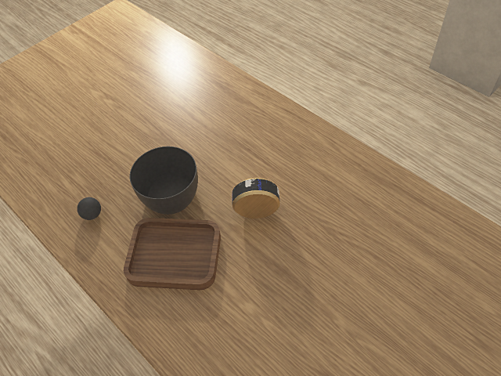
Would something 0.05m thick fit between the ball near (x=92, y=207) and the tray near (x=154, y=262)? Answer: yes
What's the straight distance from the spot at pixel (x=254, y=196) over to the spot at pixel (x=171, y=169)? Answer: 0.21m
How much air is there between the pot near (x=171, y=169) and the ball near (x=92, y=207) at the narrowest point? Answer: 0.07m
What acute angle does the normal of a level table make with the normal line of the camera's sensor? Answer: 36°
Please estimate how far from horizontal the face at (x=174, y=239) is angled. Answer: 0°
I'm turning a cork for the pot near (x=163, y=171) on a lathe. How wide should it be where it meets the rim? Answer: 0.12m
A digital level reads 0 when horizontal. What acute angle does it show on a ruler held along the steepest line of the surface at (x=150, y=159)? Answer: 86°
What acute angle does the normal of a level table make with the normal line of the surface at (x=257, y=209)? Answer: 90°
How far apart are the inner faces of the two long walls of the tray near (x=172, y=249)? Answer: 0.11m
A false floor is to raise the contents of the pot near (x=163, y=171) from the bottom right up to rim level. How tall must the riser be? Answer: 0.07m
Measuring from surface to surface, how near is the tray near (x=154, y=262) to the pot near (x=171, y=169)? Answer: 0.01m
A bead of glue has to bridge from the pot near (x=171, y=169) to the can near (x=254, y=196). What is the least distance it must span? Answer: 0.07m
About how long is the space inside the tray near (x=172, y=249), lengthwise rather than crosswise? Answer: 0.14m
